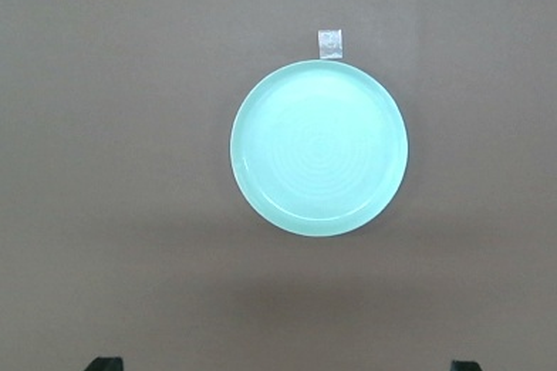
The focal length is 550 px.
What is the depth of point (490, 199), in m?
0.600
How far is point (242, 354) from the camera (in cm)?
62.0
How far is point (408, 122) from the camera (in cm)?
59.4
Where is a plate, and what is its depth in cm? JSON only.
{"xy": [320, 132], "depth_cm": 59.3}
